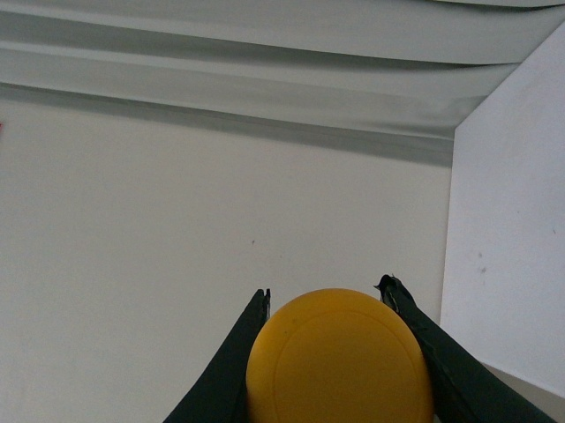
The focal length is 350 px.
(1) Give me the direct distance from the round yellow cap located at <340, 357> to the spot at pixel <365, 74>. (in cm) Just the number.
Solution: 60.8
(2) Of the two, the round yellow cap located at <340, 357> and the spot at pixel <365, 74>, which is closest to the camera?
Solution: round yellow cap located at <340, 357>
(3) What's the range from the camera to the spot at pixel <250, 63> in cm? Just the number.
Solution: 59.8
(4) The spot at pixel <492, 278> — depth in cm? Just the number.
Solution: 57.2
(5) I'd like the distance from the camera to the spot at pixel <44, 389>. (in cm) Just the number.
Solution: 78.3
